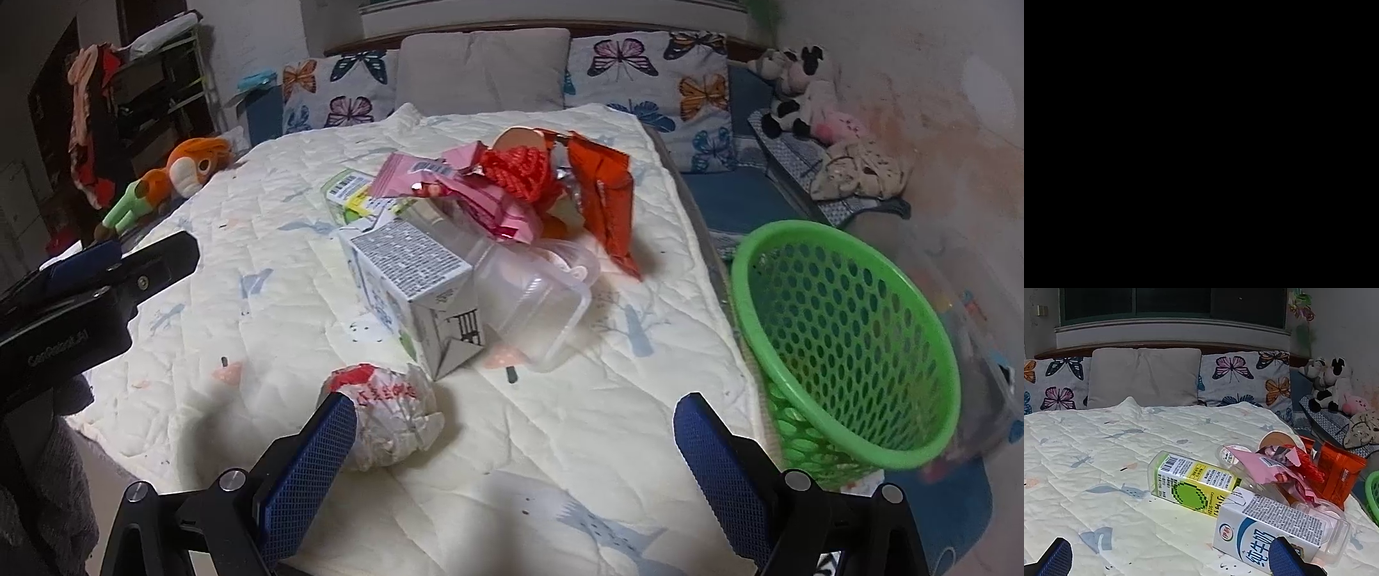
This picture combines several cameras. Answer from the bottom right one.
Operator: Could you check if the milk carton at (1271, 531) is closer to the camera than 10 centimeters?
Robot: no
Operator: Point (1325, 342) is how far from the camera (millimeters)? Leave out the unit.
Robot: 1527
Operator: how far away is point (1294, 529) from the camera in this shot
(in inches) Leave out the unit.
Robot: 7.9
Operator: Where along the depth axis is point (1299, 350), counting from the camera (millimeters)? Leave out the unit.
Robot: 1904
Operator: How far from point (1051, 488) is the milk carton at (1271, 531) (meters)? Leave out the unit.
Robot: 0.320
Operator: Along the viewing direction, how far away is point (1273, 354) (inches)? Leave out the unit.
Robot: 52.5
